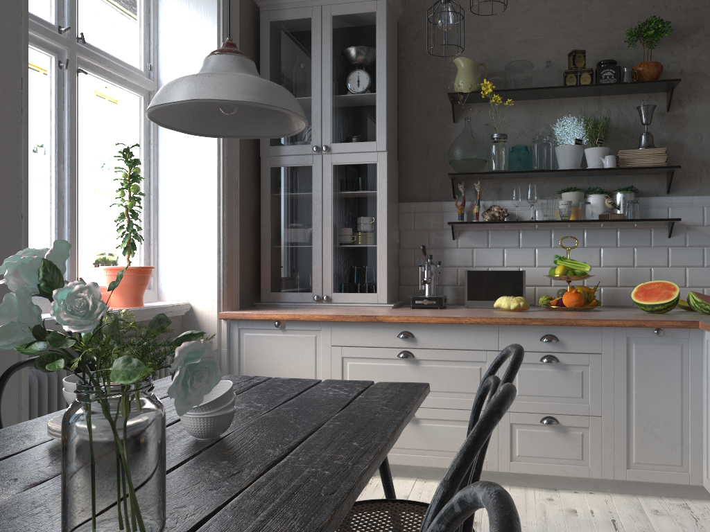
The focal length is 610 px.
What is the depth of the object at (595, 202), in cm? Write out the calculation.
Edges: (596, 186), (596, 219)
Real span ≈ 19.6 cm
Apparent span = 219 - 186 = 33 px
Distance from the camera = focal length * real span / apparent span = 610 * 19.6 / 33 = 362.3 cm
